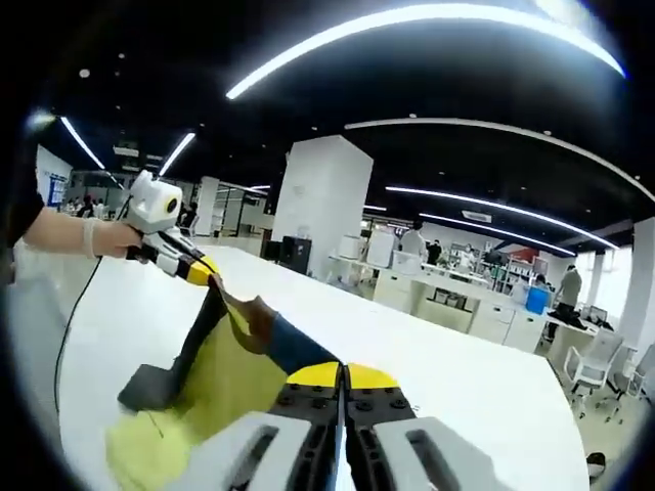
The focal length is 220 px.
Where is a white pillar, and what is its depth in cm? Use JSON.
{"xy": [323, 189], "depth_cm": 281.6}
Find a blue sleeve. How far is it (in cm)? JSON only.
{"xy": [294, 352], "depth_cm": 13.1}
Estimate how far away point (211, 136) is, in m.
3.182
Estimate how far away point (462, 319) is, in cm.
356.3
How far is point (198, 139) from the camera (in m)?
3.239
